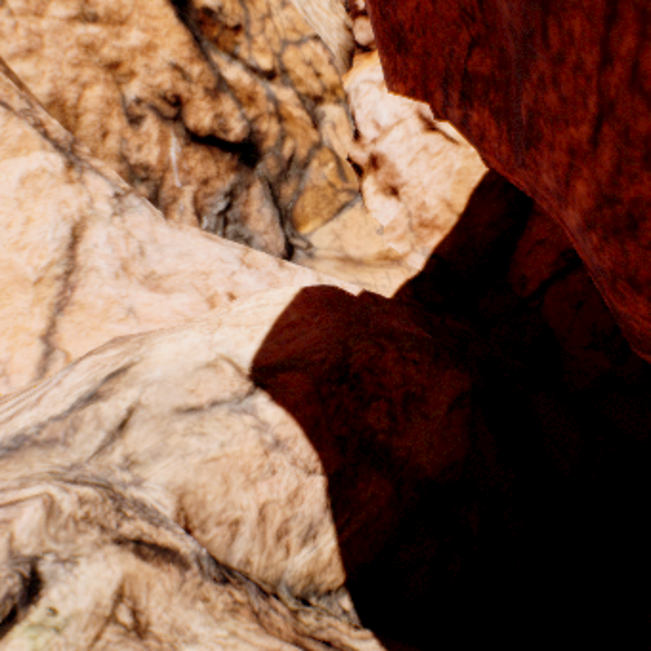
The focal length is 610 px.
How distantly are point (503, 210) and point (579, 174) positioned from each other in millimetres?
20299

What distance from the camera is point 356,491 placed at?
767cm

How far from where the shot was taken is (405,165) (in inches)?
875

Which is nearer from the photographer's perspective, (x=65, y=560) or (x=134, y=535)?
(x=65, y=560)

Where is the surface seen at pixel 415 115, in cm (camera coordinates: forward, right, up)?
(2214, 346, 801)

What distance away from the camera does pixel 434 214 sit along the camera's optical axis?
2200cm

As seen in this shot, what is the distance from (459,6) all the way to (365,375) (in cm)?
490

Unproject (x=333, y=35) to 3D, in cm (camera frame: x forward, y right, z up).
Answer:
(3137, 50, 1564)

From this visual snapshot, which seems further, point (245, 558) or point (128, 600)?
point (245, 558)

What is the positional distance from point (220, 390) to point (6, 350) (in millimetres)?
6288

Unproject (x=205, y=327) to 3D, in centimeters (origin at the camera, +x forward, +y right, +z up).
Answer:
(735, -135, 3)

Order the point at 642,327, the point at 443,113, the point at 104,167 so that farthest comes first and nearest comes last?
the point at 104,167 > the point at 443,113 > the point at 642,327

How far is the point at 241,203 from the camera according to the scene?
21054 mm

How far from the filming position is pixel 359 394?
753cm

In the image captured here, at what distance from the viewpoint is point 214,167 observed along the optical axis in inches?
794

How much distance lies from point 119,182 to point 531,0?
13.6 meters

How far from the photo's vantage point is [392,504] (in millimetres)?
7974

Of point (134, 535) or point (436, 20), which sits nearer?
point (436, 20)

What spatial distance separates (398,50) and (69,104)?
1473cm

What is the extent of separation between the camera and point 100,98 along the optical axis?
17259 millimetres

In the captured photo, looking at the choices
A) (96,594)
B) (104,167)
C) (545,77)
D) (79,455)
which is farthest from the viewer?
(104,167)

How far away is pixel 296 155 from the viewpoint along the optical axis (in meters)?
22.2

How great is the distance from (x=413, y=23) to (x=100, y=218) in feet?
35.0
